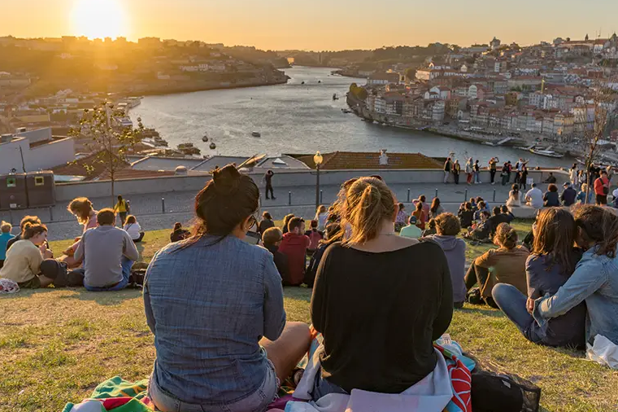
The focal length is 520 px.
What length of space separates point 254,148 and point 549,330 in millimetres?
73449

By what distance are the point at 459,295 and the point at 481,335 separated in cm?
107

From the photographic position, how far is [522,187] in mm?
17780

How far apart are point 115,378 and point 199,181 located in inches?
593

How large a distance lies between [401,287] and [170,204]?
47.8 ft

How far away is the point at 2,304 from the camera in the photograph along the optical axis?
5.13m

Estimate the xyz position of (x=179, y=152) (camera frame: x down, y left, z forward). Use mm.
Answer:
(-5688, 13657, 54937)

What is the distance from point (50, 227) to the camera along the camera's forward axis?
1381 centimetres

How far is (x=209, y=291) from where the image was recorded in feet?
7.23

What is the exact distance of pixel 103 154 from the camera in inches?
741

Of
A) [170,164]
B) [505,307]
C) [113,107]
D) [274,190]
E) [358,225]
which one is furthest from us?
[170,164]

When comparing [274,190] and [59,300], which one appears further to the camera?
[274,190]

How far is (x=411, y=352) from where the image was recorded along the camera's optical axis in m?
2.29

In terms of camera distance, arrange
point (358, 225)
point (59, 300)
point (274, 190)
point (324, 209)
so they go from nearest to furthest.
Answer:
point (358, 225) < point (59, 300) < point (324, 209) < point (274, 190)

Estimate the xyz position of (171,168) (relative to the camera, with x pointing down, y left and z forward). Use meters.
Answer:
(-1.85, 6.73, 25.70)

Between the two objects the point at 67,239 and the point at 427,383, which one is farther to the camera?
the point at 67,239

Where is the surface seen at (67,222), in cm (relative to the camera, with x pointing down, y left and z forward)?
(42, 644, 1416)

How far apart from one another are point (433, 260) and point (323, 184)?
16.1 m

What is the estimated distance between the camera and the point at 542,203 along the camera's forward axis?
1379cm

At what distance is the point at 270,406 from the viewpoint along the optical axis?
2.45 meters

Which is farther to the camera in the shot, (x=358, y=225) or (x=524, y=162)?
(x=524, y=162)

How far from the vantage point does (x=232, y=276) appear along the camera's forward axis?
7.22 ft

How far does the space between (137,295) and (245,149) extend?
70858 millimetres
